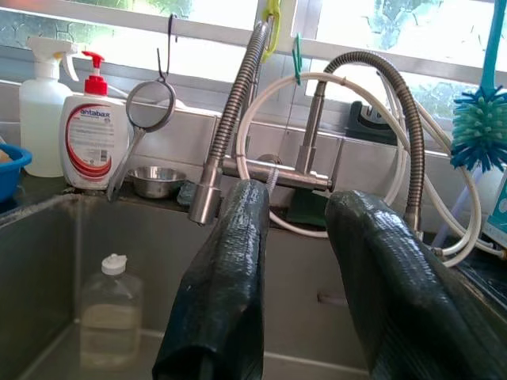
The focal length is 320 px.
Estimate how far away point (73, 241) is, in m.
0.463
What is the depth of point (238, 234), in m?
0.069
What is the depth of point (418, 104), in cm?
33.6
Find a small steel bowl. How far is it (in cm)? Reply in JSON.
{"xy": [155, 182], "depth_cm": 45.3}
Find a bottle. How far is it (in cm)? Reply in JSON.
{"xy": [112, 304], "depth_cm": 42.0}
